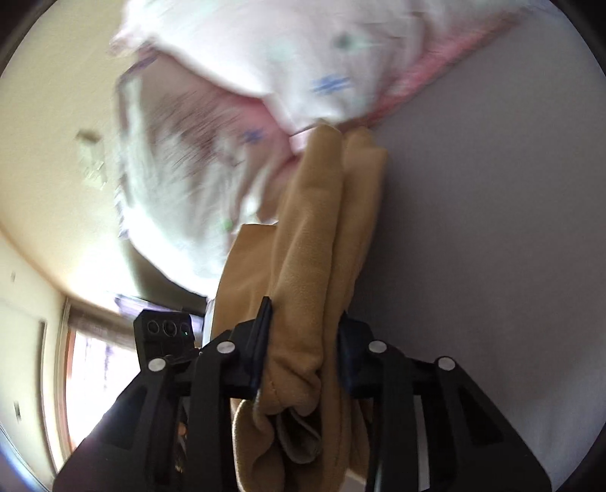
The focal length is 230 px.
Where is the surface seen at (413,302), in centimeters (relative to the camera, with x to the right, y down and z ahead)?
(6.5, 3.3, 12.5)

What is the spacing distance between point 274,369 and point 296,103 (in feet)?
0.677

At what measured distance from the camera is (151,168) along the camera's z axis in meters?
0.249

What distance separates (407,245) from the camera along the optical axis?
0.139m

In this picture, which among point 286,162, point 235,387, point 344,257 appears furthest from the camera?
point 286,162

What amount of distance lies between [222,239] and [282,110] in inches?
8.12

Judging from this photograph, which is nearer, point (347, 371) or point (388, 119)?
point (347, 371)

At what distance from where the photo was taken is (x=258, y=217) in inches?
11.28

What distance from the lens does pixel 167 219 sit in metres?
0.314

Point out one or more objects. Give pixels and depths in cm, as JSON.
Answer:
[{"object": "sheet", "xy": [492, 227], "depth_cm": 9.0}, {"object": "pink cloth", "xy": [264, 57], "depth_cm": 13.7}, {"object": "garment", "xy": [322, 246], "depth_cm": 10.5}]

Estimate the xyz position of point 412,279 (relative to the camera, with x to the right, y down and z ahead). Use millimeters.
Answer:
(66, 20, 130)

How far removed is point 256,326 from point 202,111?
0.244 meters

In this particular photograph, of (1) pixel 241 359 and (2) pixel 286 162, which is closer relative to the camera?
(1) pixel 241 359

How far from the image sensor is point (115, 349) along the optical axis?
7.621ft

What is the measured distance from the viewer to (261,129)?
0.236 m

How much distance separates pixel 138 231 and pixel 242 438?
0.433 m

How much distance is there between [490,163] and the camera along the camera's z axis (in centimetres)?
9.3

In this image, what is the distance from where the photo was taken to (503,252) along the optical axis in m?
0.082
